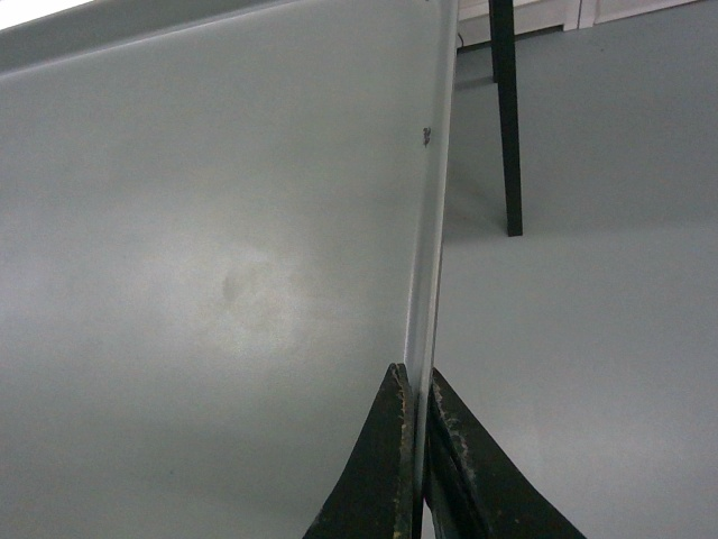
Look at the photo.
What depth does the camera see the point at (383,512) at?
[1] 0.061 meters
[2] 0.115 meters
[1]
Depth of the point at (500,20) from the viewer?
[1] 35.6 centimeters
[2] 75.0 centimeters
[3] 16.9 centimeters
[2]
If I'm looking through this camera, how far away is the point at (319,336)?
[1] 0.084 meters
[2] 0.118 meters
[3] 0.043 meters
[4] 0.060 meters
[2]
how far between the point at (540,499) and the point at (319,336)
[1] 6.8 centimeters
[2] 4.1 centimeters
[1]
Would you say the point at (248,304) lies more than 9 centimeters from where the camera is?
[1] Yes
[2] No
[1]
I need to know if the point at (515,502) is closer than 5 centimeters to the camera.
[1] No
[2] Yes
[1]
